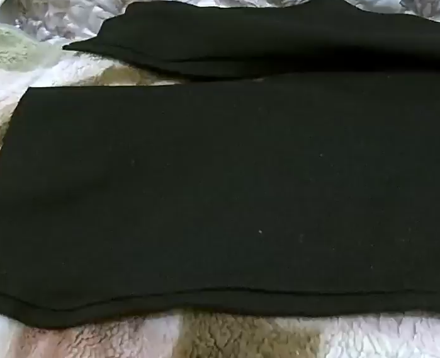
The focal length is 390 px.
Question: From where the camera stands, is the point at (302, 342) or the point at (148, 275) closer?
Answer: The point at (302, 342)

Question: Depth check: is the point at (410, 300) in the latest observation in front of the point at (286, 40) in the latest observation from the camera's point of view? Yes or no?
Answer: Yes

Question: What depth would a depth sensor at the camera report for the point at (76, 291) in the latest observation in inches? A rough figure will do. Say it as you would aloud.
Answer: Six inches

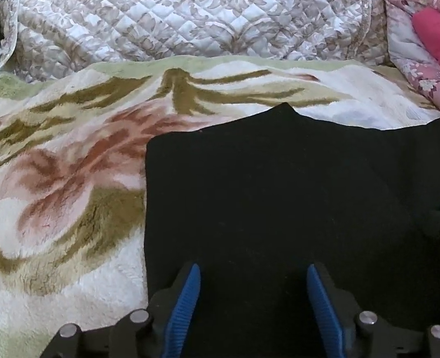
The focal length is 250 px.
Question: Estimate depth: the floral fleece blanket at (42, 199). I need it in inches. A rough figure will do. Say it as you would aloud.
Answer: Seven inches

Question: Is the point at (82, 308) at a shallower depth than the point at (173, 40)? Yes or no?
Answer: Yes

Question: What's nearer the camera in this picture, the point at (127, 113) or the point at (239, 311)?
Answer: The point at (239, 311)

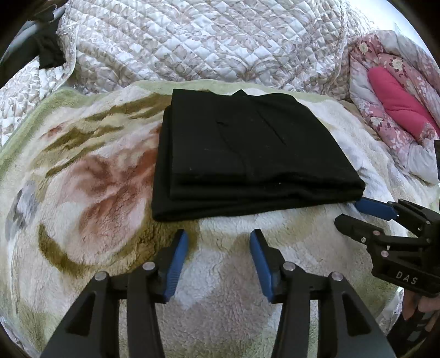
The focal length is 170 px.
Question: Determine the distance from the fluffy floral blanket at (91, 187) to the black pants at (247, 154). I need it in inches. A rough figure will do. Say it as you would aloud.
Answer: Seven inches

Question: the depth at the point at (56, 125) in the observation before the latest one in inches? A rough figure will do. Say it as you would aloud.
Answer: Ten inches

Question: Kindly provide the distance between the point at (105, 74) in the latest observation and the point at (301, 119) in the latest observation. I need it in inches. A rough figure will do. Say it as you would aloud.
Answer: Eighteen inches

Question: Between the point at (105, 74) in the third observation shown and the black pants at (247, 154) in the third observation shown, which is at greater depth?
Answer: The point at (105, 74) in the third observation shown

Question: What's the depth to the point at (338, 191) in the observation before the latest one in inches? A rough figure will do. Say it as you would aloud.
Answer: Six inches

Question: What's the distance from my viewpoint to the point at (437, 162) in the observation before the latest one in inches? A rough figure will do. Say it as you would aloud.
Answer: Seven inches

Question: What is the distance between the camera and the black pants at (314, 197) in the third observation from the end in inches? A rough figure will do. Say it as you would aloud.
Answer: Six inches

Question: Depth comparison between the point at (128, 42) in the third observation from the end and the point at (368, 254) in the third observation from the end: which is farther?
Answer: The point at (128, 42) in the third observation from the end

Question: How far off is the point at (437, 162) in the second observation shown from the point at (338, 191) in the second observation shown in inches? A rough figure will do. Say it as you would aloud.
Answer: Five inches

